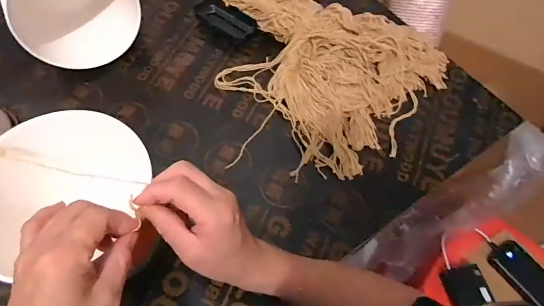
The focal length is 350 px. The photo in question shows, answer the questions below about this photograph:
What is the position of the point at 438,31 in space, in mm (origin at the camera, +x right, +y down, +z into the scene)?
(462, -338, 1010)

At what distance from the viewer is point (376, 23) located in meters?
0.55

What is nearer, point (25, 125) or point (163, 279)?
point (25, 125)

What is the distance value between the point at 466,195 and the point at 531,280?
0.22 m

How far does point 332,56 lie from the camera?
52.9 centimetres

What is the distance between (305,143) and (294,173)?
0.161ft

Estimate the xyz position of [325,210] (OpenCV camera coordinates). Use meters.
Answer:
(0.069, 0.074, 0.456)

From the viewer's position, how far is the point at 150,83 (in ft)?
1.78

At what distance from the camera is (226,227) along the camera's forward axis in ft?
0.93

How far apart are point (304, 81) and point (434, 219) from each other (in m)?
0.50

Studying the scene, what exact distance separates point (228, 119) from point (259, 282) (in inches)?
10.30

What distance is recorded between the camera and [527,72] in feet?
3.59

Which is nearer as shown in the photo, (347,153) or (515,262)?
(347,153)

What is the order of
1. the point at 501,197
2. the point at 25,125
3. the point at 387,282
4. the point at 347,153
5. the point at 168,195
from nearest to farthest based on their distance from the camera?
1. the point at 168,195
2. the point at 25,125
3. the point at 387,282
4. the point at 347,153
5. the point at 501,197

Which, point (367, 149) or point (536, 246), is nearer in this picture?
point (367, 149)

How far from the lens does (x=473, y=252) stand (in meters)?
0.78

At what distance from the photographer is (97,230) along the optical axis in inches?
9.35

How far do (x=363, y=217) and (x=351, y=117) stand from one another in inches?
5.58

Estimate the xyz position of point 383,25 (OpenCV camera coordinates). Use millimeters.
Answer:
(169, -193, 548)

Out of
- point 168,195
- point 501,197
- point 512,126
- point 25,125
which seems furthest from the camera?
point 501,197

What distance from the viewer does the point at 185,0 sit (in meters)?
0.62

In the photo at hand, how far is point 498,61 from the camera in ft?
3.74

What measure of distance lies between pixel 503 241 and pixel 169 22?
816 millimetres
